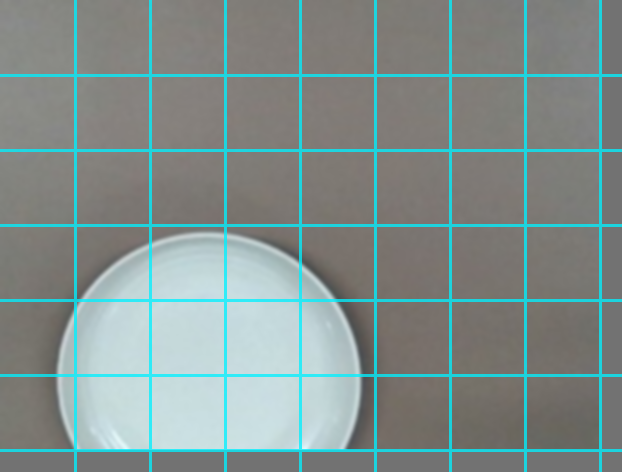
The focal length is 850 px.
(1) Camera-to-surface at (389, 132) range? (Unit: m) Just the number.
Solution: 0.560
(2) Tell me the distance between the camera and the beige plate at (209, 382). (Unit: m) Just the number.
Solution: 0.570
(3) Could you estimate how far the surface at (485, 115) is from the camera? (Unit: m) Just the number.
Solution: 0.560
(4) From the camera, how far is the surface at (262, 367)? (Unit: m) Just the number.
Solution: 0.569
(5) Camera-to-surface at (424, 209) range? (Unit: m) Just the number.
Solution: 0.565
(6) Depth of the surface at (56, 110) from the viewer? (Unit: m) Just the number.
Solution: 0.557
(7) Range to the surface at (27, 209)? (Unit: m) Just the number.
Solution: 0.563
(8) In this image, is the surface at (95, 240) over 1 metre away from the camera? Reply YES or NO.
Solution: NO
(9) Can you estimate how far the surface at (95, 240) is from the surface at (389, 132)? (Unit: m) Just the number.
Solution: 0.208
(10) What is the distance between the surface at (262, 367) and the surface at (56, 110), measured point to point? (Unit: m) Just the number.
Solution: 0.219
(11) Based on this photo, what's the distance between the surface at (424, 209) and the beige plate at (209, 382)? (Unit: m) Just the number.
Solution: 0.185
